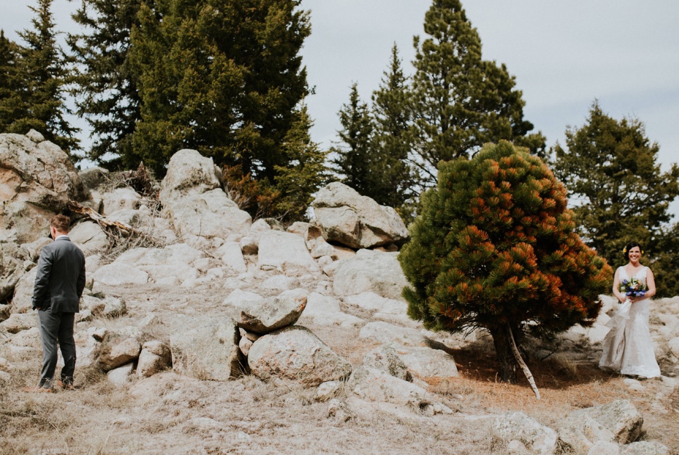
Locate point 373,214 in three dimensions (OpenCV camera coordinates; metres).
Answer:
(0.94, -0.38, 13.79)

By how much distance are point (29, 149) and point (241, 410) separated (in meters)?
12.5

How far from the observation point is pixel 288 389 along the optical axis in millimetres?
5727

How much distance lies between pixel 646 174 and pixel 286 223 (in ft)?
49.2

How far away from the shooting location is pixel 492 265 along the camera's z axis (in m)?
6.85

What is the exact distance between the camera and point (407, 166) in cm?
2077

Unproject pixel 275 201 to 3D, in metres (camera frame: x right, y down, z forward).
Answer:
(-2.25, -0.91, 17.28)

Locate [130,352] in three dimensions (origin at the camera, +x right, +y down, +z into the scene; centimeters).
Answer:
(-264, 158, 622)

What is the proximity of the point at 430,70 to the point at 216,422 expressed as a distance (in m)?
19.5

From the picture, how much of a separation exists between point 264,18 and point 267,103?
3419 millimetres

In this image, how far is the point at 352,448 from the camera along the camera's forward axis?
170 inches

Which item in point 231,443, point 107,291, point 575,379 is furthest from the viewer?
point 107,291

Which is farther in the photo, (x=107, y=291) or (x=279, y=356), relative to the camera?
(x=107, y=291)

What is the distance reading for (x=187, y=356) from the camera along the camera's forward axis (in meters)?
6.13

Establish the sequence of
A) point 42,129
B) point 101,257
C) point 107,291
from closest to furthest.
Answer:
point 107,291
point 101,257
point 42,129

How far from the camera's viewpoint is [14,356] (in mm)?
6623

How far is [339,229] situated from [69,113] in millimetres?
14281

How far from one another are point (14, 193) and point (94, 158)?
25.6ft

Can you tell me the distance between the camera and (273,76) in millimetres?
19173

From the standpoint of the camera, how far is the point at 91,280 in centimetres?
949

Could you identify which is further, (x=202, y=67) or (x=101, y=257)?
(x=202, y=67)

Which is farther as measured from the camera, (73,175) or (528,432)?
(73,175)

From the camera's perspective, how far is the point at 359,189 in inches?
835
